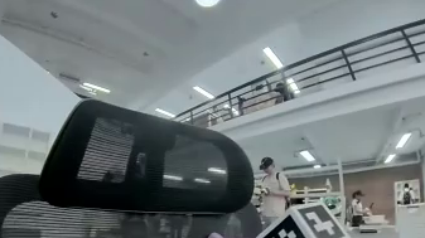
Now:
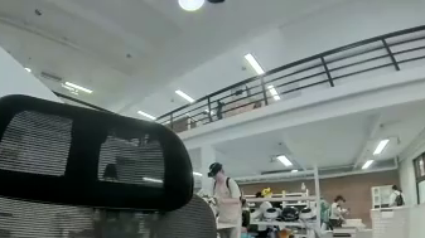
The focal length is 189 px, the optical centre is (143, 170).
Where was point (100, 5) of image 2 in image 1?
[115, 5]
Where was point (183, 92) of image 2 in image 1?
[202, 88]
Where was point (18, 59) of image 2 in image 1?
[38, 62]
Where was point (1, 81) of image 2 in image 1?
[25, 84]
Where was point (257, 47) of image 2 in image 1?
[276, 41]
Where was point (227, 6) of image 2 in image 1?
[243, 1]
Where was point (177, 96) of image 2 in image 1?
[195, 92]
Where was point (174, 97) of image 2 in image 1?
[193, 94]
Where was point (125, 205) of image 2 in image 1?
[210, 210]
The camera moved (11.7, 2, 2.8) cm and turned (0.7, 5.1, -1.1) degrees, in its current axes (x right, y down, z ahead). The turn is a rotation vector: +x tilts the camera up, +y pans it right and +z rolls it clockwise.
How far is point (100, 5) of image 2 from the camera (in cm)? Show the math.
In image 1: (115, 5)
Lens distortion: too large to triangulate
Estimated depth ≈ 406.6 cm
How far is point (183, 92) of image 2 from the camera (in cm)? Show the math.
In image 1: (202, 88)
Lens distortion: too large to triangulate
Estimated depth ≈ 693.2 cm
